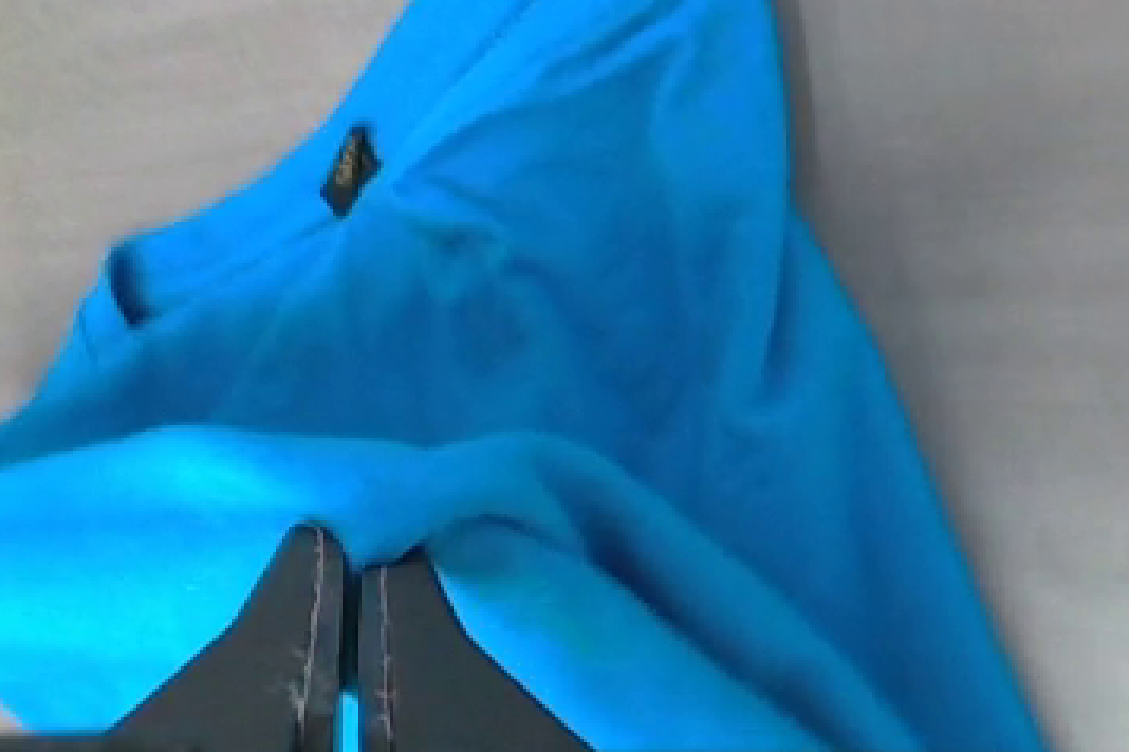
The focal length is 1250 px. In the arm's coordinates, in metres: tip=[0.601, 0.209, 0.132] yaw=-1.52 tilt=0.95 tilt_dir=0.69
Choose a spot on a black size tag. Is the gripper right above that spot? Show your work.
Black size tag: at (359, 163)
Spot straight below the gripper: (706, 437)
Offset right in the picture ≈ -0.087 m
Offset up in the picture ≈ 0.048 m
Picture right, in the arm's axes = (cos(yaw), sin(yaw)) = (cos(-1.52), sin(-1.52)) = (0.051, -0.999)
Picture up, in the arm's axes = (-sin(yaw), cos(yaw)) = (0.999, 0.051)
Move = offset right × picture right + offset up × picture up = -0.087 × (0.051, -0.999) + 0.048 × (0.999, 0.051) = (0.044, 0.089) m
New position = tip + move = (0.601, 0.209) + (0.044, 0.089) = (0.645, 0.298) m
Length of the move = √(0.044² + 0.089²) = 0.099 m
Lined up (within 0.02 m)? 0.099 ≥ 0.02, so no
